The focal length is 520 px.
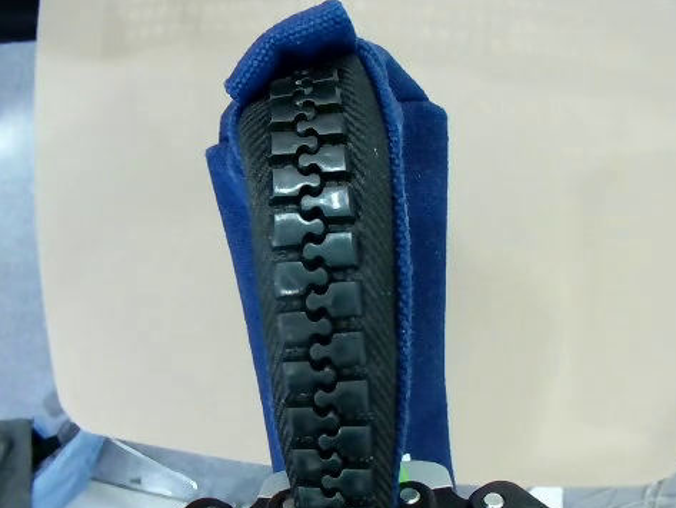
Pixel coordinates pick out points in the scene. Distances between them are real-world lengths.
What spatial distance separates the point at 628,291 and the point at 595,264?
0.038 meters

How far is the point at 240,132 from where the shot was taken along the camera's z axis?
8.4 cm

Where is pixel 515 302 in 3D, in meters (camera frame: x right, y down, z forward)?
(0.132, 0.035, 0.369)

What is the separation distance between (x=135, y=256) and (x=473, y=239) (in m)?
0.261

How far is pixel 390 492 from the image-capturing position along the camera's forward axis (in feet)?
0.261

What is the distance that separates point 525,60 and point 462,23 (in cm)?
5.0

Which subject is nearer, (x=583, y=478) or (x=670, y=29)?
(x=670, y=29)

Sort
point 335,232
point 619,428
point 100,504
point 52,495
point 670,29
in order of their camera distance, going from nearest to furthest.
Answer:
point 335,232, point 670,29, point 619,428, point 52,495, point 100,504

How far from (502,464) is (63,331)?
403mm

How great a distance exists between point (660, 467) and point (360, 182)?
47.6 cm

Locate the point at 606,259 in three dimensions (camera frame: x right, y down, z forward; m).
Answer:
(0.202, 0.001, 0.354)

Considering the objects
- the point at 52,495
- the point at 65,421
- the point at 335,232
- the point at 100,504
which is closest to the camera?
the point at 335,232

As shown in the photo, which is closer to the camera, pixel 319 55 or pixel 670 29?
pixel 319 55

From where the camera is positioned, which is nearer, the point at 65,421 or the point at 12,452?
the point at 12,452

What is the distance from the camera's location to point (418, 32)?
1.097 feet

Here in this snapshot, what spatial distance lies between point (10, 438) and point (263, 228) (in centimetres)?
166.7

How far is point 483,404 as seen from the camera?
389mm

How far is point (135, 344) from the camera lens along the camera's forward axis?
411 mm

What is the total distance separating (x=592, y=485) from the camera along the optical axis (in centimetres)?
39.6

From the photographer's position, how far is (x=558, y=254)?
1.172ft

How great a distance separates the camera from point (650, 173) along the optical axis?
336 mm

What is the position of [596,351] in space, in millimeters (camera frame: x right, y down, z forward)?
(205, 73, 369)

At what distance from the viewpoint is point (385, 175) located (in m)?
0.077
